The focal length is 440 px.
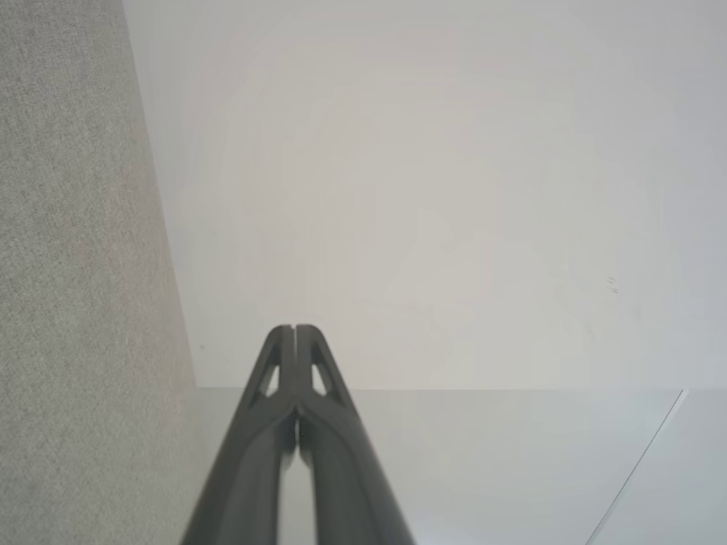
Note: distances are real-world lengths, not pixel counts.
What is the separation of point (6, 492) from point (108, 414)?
9.1 centimetres

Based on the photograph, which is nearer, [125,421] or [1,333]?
[1,333]

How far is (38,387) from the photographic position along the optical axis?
189 millimetres

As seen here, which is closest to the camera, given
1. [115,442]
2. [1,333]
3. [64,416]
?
[1,333]

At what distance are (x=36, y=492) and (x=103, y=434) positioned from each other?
65 mm

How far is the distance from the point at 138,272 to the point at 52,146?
133 mm

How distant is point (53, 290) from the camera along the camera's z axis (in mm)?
201

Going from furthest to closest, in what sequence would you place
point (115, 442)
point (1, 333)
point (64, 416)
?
point (115, 442) > point (64, 416) > point (1, 333)

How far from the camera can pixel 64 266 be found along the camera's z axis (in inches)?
8.30

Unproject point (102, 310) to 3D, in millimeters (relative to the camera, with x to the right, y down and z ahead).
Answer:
(-161, 24, 253)

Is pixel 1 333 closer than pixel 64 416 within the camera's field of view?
Yes

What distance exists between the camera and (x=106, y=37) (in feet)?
0.897

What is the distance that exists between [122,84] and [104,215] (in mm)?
112

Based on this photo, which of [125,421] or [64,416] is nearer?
[64,416]

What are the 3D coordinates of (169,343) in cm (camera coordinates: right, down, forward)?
(-17.9, 6.7, 38.9)

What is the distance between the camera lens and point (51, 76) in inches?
7.97

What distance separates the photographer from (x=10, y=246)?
0.558 ft

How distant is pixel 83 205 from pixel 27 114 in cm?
6.2

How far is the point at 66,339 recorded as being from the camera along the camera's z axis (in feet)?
0.701

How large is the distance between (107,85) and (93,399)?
0.206 metres

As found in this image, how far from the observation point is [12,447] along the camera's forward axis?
0.564 ft

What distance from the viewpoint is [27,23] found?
0.600 ft

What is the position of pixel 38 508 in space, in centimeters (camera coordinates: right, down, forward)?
(-15.6, 11.5, 19.0)
